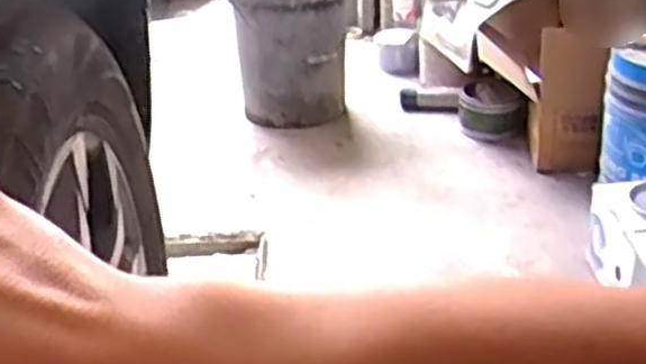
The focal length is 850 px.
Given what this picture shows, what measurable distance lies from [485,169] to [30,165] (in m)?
1.45

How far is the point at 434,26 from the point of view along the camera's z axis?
7.049 ft

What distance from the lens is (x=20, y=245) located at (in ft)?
0.67

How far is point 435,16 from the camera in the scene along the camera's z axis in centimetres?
212.0

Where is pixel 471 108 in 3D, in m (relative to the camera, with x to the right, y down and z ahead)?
(0.371, -0.184, 2.115)

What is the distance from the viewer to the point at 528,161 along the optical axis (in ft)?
6.38

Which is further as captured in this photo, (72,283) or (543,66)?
(543,66)

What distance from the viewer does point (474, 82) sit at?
2.11 meters

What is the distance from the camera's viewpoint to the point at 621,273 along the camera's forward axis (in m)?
1.35

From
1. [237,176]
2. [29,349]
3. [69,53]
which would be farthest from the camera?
[237,176]

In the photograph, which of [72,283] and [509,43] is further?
[509,43]

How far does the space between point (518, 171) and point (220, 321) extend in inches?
67.20

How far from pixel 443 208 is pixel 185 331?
63.03 inches

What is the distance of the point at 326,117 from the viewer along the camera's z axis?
7.228 ft

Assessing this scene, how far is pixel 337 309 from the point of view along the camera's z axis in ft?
0.80

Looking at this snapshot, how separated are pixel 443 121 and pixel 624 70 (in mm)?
661

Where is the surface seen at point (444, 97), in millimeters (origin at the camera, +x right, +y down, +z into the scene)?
(311, -218, 2172)

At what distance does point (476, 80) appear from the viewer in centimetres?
209.6

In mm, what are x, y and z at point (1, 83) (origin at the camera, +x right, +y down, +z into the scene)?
(-203, -63, 556)

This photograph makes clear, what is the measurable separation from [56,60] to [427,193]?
4.014 ft

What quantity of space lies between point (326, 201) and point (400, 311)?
158.7 centimetres

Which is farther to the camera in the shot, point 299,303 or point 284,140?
point 284,140

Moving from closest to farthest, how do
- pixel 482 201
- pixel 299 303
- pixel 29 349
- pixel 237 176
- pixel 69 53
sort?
pixel 29 349
pixel 299 303
pixel 69 53
pixel 482 201
pixel 237 176
